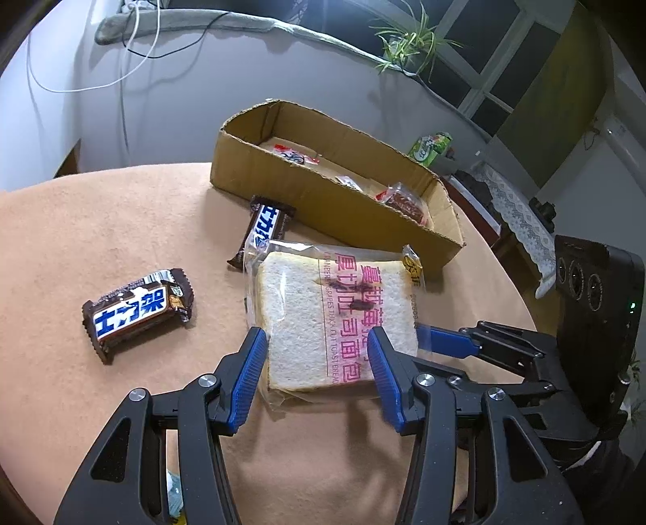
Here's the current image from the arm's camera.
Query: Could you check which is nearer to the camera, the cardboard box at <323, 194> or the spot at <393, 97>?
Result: the cardboard box at <323, 194>
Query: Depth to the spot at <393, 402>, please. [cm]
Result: around 7.1 centimetres
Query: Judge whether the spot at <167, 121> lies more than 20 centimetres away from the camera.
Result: yes
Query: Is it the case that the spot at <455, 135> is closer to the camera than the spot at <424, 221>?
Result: no
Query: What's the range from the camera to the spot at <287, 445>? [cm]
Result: around 11.8 centimetres
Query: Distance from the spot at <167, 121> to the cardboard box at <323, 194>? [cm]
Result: around 55.3 centimetres
